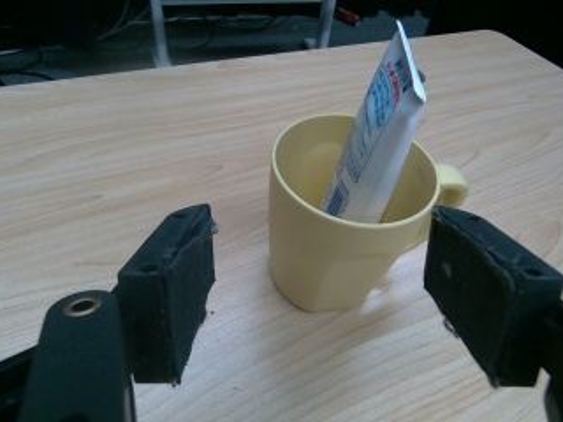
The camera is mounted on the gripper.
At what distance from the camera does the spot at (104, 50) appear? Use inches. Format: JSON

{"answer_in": 66.4}

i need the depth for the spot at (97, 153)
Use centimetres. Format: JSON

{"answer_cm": 32.4}

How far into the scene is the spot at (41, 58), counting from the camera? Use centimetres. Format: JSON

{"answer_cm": 158.8}

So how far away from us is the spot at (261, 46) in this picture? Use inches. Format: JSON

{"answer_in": 74.8}

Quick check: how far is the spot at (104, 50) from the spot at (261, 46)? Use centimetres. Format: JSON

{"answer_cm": 72.3}

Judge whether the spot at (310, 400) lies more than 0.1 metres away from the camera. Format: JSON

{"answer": true}

